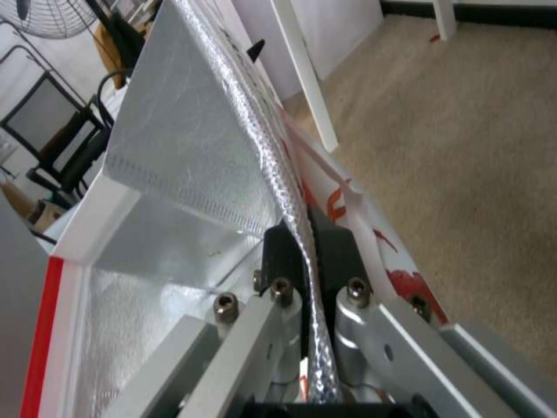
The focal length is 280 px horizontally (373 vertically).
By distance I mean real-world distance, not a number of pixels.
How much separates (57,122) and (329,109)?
2.214 meters

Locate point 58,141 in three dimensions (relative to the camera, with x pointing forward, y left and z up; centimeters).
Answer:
(208.1, 166.8, 38.9)

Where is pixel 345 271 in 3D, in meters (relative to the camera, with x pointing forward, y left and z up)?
(0.101, -0.023, -0.016)

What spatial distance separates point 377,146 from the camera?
0.969 metres

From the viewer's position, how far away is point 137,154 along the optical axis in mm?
203

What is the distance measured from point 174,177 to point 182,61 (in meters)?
0.066

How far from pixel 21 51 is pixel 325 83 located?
3210 mm

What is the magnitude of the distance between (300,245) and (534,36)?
3.613 feet

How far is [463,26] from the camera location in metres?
1.024

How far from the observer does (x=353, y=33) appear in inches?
55.95

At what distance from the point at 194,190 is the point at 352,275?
0.503ft

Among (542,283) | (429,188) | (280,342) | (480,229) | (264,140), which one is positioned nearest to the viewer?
(280,342)

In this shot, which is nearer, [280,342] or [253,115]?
[280,342]

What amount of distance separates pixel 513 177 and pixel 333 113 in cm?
71.6

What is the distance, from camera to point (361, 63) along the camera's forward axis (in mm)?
1329

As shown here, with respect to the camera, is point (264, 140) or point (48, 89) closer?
point (264, 140)

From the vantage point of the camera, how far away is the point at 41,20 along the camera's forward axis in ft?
3.814

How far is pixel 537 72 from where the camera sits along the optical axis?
0.754m

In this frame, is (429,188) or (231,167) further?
(429,188)

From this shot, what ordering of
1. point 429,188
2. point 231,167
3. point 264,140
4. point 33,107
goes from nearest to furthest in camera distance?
point 264,140
point 231,167
point 429,188
point 33,107

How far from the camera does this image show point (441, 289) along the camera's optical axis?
597 millimetres

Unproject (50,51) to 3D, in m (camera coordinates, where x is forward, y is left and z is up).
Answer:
(2.894, 2.401, 1.248)

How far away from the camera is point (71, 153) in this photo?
2159 mm
